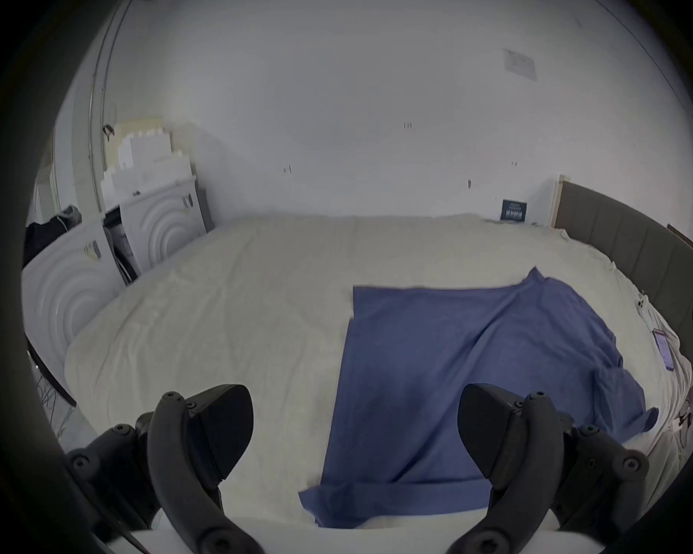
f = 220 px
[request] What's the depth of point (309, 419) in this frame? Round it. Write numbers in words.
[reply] Ten inches.
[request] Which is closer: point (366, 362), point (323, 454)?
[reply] Point (323, 454).
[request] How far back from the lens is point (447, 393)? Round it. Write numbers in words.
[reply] Ten inches.
